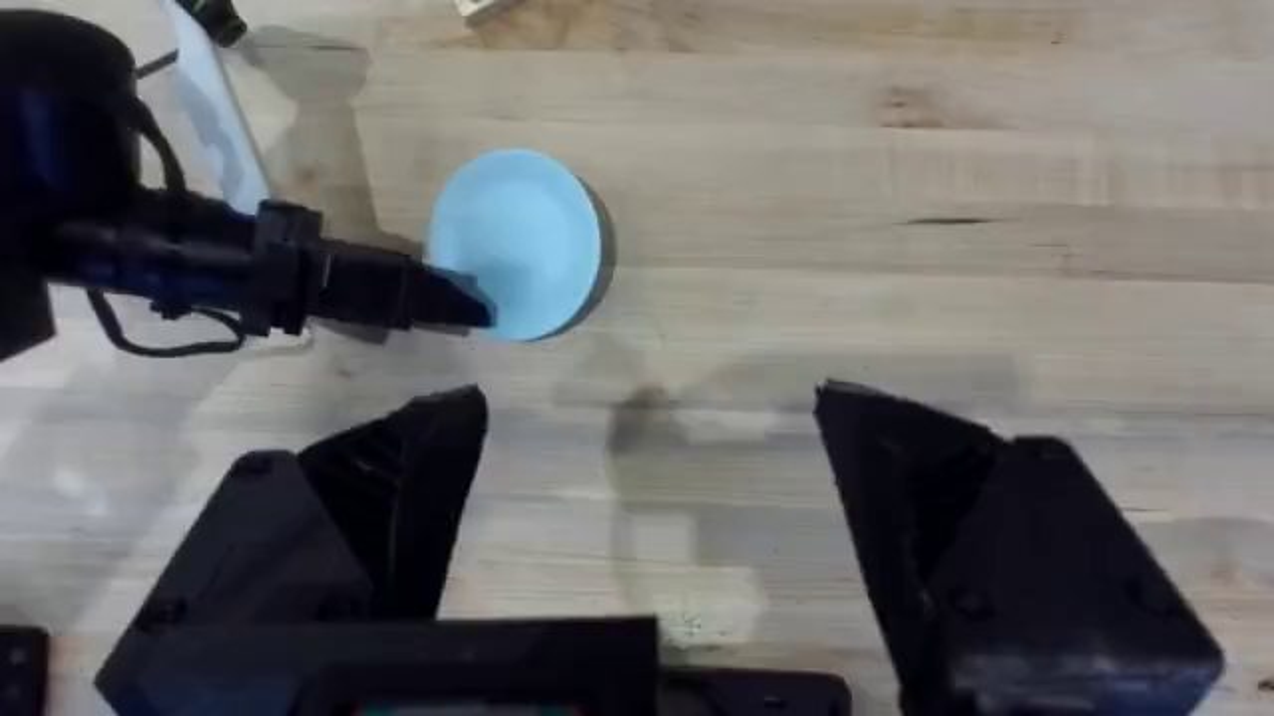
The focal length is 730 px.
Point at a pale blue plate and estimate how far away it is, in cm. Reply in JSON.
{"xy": [514, 229], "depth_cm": 43.3}
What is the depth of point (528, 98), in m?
0.462
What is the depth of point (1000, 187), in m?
0.446
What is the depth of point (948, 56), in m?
0.452
